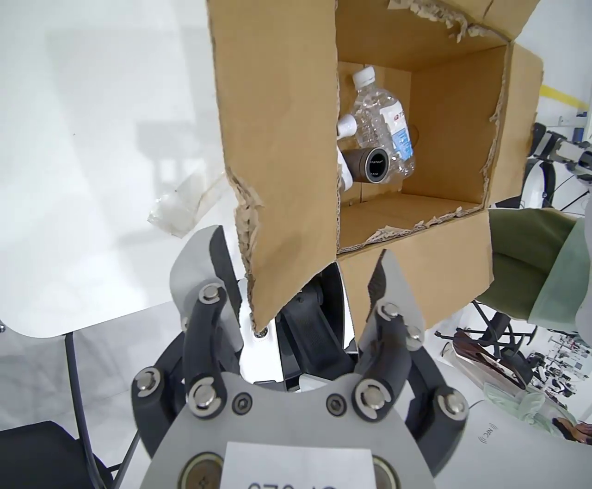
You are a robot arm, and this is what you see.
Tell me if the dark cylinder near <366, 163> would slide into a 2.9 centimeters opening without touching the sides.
no

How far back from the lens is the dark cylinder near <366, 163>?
29.8 centimeters

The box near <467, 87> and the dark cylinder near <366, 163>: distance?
19.9 centimeters

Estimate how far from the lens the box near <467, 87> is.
30.1 centimeters

